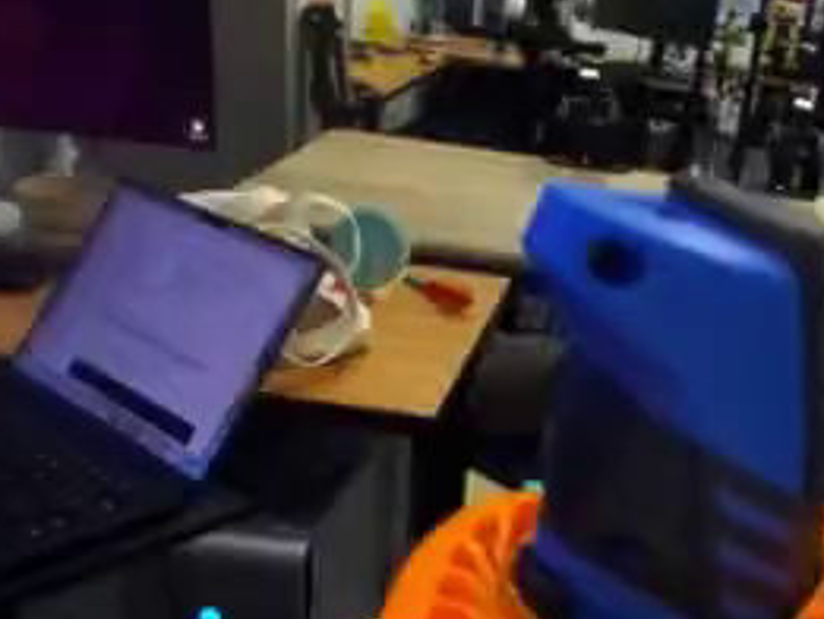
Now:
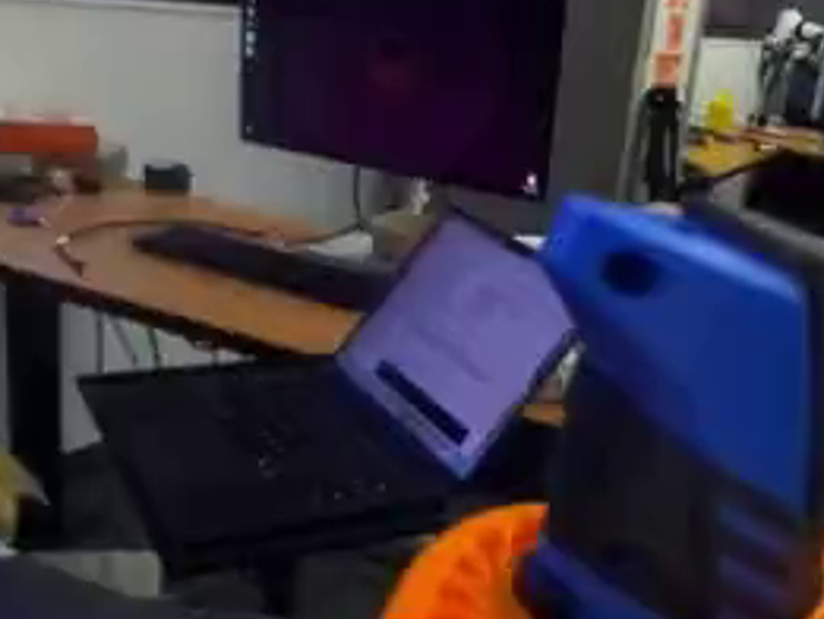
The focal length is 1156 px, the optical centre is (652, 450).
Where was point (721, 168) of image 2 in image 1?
[392, 85]
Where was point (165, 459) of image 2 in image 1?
out of view
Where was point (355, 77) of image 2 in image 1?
out of view
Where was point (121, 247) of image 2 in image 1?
out of view
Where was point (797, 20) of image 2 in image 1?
out of view
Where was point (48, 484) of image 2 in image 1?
out of view
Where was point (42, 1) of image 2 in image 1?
out of view
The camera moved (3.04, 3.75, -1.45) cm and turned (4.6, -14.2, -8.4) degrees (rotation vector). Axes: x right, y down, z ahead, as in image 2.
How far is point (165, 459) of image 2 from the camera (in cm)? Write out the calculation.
In image 1: out of view, so can't triangulate
Depth ≈ 91.7 cm
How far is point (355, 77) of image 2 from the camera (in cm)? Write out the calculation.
In image 1: out of view, so can't triangulate
Depth ≈ 187.5 cm
